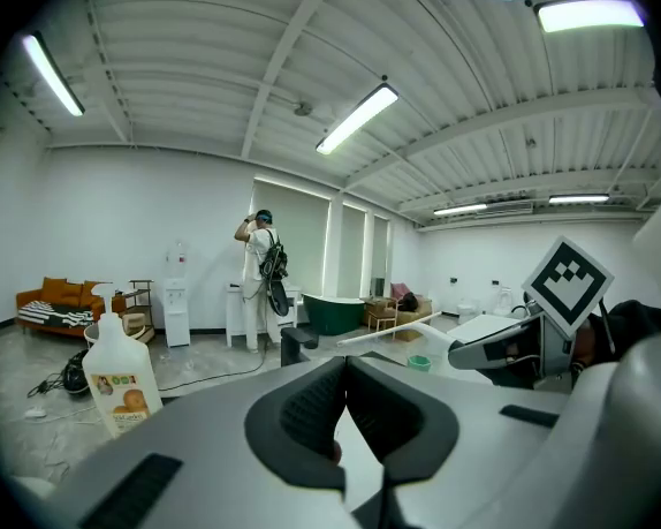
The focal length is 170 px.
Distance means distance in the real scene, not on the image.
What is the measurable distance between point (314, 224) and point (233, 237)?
1574 mm

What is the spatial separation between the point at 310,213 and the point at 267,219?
4.763 feet

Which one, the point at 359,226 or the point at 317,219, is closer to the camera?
the point at 317,219

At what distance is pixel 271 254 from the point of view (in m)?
2.022

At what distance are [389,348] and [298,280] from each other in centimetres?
202.3

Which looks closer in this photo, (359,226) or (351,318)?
(351,318)

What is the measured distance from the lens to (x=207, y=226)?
7.875ft

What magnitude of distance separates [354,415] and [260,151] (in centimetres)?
344.6

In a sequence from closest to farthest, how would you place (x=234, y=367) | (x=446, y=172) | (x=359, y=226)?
(x=234, y=367)
(x=446, y=172)
(x=359, y=226)

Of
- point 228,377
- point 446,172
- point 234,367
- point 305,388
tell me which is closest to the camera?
point 305,388

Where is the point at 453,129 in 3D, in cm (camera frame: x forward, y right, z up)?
(160.5, 151.7, 175.5)

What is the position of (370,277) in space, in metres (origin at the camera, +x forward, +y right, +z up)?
(4.165, 0.968, -0.308)

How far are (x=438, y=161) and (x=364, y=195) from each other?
5.634 ft

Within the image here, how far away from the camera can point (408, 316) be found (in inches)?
108.17

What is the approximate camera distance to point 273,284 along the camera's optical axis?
206.0cm

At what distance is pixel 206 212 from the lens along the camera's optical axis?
238.5 cm

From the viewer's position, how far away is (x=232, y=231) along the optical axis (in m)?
2.605

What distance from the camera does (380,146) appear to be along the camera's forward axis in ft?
7.821

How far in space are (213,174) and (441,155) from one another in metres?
3.632

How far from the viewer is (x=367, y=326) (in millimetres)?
3299

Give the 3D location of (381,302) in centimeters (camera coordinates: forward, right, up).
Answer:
(317.3, 97.2, -72.5)

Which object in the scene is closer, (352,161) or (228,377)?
(228,377)

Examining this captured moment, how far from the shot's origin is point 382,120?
1815 millimetres
